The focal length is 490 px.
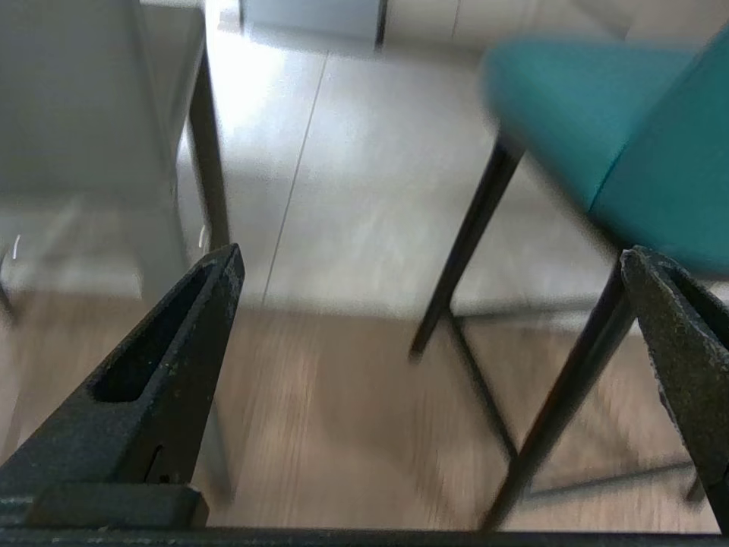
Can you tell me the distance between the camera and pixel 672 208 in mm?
338

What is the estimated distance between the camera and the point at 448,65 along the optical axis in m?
2.287

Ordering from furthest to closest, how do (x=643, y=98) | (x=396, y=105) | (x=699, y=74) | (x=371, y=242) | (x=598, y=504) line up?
(x=396, y=105)
(x=371, y=242)
(x=598, y=504)
(x=643, y=98)
(x=699, y=74)

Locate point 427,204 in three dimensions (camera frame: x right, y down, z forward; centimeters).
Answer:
(18.0, -19.4, 138.0)

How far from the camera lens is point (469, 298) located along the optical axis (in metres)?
1.119

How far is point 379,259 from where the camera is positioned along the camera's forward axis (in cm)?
118.7

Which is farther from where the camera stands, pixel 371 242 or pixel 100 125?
pixel 371 242

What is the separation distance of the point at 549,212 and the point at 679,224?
1.121 meters

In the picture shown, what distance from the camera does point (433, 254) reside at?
121.6cm

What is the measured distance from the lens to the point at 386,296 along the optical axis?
1.092 meters

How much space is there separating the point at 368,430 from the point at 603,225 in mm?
578

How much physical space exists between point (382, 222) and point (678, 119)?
1001 mm

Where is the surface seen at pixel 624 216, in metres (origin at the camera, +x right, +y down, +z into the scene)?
(0.205, -0.044, 0.369)

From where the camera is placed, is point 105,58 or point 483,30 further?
point 483,30

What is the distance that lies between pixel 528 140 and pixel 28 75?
393 millimetres

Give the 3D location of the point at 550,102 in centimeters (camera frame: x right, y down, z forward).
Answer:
(17.5, -16.0, 44.5)

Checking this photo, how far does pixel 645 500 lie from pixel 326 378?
0.585 m

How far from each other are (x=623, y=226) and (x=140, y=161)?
0.365 m

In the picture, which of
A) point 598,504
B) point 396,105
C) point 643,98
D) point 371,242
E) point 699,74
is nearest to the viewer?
point 699,74

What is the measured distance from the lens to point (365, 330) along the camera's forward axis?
3.325 ft

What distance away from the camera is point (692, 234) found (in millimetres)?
340

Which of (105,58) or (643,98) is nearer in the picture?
(105,58)

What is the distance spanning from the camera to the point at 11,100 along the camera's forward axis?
0.312 meters
